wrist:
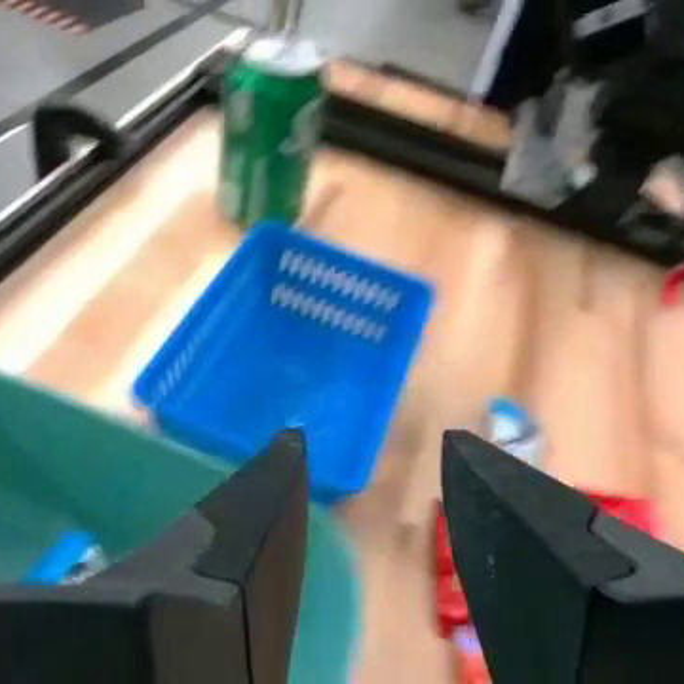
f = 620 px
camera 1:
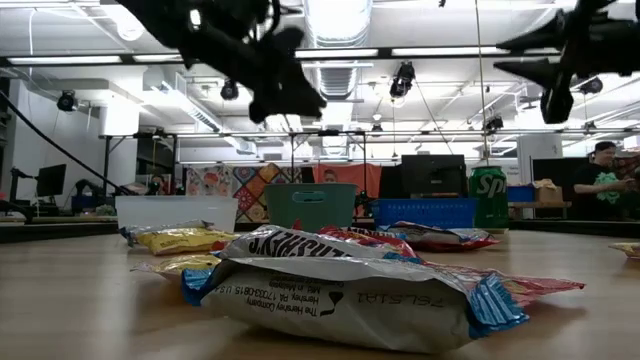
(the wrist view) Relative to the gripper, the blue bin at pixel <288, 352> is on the left.
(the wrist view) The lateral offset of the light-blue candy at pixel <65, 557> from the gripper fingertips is 12 cm to the left.
